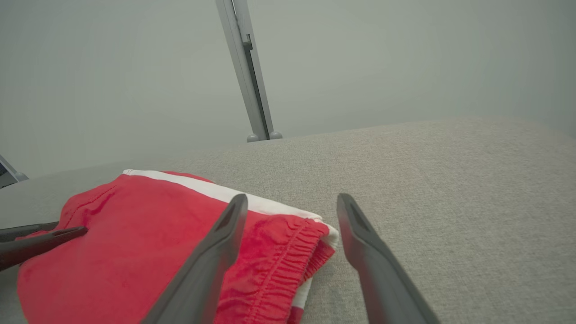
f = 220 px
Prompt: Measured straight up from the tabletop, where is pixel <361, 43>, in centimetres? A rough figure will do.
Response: About 8 centimeters.

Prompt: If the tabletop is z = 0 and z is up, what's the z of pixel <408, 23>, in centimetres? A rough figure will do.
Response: About 11 centimeters.

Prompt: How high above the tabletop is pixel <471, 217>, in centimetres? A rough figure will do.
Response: About 0 centimeters.

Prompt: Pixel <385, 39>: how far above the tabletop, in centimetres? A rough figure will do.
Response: About 8 centimeters.

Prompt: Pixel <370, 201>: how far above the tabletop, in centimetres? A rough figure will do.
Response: About 0 centimeters.

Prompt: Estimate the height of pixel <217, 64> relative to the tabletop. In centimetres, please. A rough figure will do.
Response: About 7 centimeters.

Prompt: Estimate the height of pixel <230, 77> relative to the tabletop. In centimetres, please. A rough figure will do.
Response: About 4 centimeters.

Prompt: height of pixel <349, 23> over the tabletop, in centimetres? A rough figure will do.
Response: About 12 centimeters.

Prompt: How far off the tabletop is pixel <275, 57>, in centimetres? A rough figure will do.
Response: About 7 centimeters.

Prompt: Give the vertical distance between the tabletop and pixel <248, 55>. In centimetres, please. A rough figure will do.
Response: About 8 centimeters.

